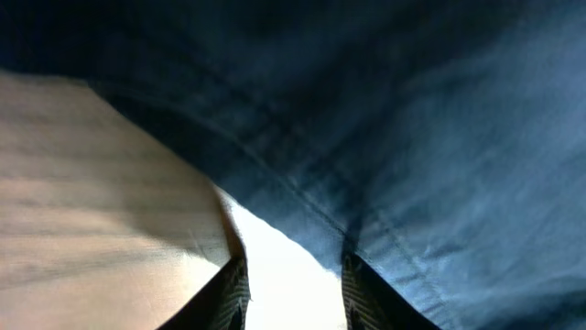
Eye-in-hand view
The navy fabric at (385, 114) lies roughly 56 millimeters from the fingertips.
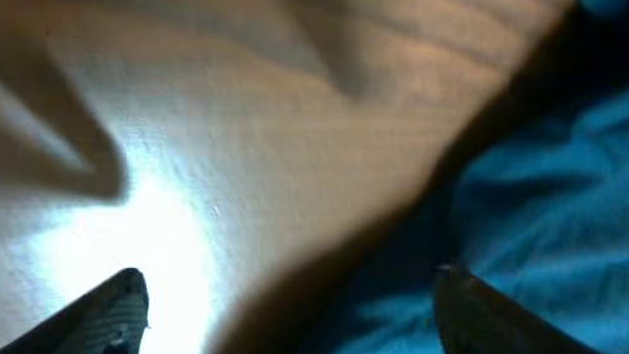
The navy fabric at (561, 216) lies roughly 142 millimeters from the fingertips.
